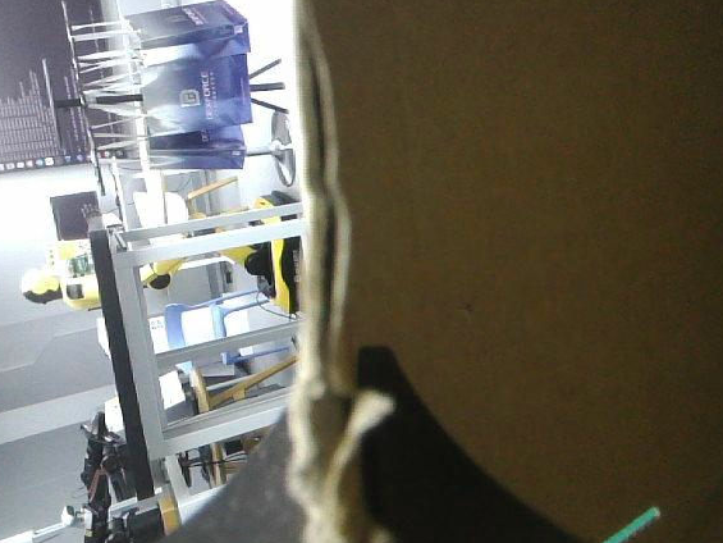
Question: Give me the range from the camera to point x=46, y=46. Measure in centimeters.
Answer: 481 cm

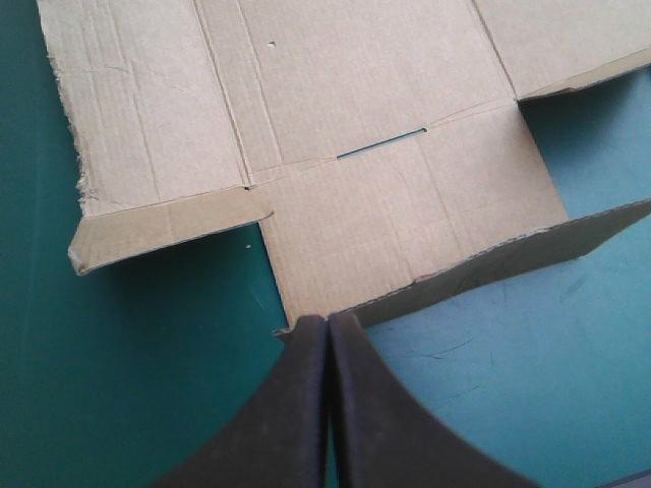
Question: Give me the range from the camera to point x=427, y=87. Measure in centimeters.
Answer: 32 cm

